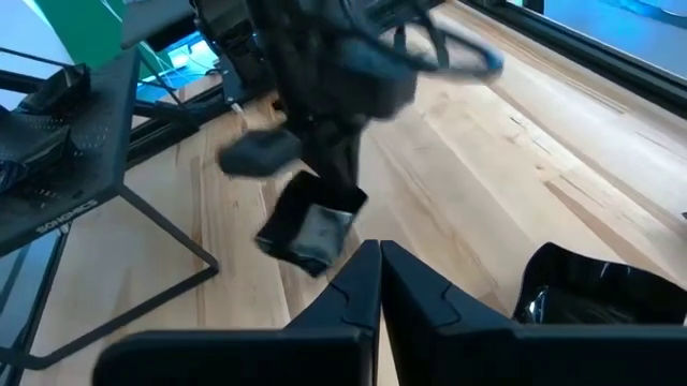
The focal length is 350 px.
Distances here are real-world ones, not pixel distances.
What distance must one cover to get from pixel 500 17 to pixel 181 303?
0.568 metres

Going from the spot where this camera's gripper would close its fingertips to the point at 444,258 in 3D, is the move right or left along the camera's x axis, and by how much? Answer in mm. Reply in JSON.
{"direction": "right", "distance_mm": 75}

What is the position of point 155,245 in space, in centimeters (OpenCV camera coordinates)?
(-25.3, 6.7, 44.9)

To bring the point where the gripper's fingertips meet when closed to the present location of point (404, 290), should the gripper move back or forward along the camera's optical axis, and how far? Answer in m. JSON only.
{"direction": "back", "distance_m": 0.036}

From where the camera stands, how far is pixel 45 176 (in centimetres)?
31.5

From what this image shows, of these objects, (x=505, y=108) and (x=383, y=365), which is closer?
(x=383, y=365)

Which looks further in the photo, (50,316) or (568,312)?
(50,316)

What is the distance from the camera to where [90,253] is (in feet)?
1.581

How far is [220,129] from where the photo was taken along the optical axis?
57.7 centimetres

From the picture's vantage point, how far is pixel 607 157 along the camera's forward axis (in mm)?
320

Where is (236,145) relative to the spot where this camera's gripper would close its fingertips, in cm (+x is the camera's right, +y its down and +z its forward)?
(-8.9, -5.2, 13.2)

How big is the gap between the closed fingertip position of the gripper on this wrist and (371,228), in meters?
0.247

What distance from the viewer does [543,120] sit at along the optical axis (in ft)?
1.213

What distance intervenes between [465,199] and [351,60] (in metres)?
0.185

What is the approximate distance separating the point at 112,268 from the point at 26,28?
333.4 centimetres

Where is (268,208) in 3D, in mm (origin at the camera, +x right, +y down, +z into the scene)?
(-98, 18, 424)

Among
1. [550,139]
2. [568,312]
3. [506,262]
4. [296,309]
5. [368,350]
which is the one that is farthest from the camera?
[550,139]

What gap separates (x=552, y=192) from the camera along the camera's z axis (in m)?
0.316

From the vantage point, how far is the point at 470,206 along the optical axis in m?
0.334

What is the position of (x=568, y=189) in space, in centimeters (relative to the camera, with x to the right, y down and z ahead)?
(19.8, -0.4, 31.2)

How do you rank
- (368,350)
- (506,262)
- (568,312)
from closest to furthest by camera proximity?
(368,350)
(568,312)
(506,262)

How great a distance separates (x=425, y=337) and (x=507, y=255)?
26.3 cm

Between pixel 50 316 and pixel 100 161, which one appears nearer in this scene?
pixel 100 161

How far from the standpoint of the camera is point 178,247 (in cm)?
43.1

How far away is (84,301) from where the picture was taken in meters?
0.425

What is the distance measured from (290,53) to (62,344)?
423 millimetres

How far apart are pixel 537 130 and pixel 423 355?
367mm
